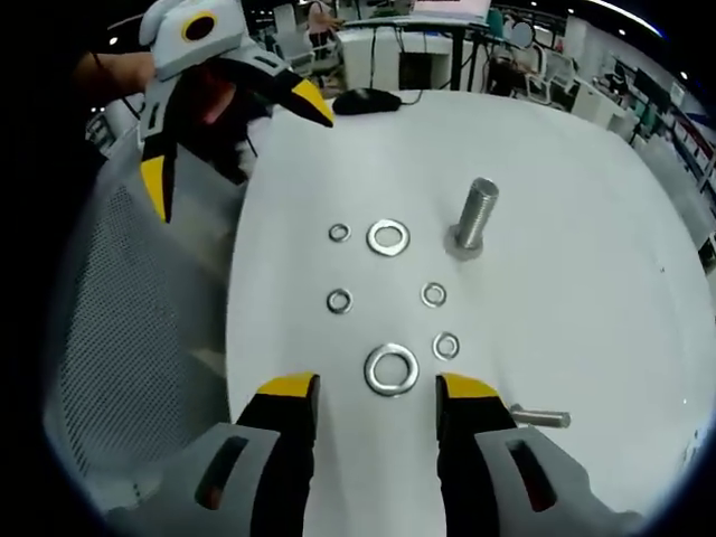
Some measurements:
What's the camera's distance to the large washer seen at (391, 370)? Depth: 146 millimetres.
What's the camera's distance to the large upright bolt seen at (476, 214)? Depth: 141 millimetres.
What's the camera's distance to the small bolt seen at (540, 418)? Depth: 85 millimetres.
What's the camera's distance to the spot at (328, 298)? Depth: 174 millimetres.
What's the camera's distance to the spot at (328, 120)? Depth: 168 millimetres.
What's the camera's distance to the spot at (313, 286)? Depth: 180 millimetres.
